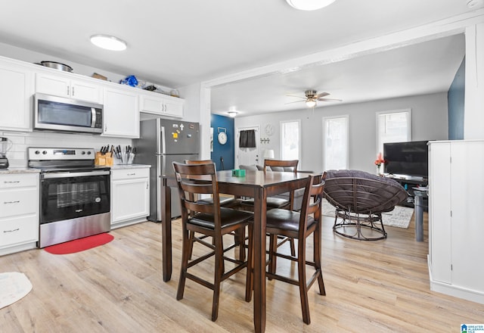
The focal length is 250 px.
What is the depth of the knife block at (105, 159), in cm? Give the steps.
Edge pixels: (94, 159), (113, 159)
Real size ≈ 28.2 cm
Apparent size = 113 − 94 = 19 px
Distance from the camera = focal length × real size / apparent size = 250 × 28.2 / 19 = 371.1 cm
